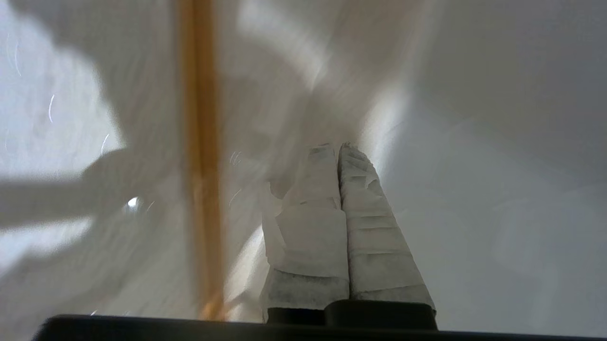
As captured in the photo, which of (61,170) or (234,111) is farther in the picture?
(234,111)

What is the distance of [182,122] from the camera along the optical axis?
12.7 centimetres

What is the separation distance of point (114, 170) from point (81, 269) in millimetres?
38

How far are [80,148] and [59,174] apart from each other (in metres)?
0.01

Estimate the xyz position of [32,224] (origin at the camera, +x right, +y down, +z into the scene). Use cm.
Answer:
(-8.9, 1.7, 10.0)

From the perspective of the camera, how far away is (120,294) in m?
0.12

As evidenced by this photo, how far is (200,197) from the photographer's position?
0.14 meters

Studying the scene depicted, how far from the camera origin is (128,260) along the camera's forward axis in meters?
0.12

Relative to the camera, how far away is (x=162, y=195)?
128 millimetres

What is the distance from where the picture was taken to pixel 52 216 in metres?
0.10

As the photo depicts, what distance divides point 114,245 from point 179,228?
0.088ft

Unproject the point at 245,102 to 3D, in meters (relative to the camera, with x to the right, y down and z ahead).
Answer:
(-0.028, -0.033, 0.146)

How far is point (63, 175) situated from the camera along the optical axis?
10.2 centimetres

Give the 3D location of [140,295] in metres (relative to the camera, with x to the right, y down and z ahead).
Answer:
(-0.071, 0.054, 0.131)

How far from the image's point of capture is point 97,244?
0.11 m

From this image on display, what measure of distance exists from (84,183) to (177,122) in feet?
0.13

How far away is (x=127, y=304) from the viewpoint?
5.00 inches

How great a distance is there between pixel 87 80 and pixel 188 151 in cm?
4.4

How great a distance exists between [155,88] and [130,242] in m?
0.06
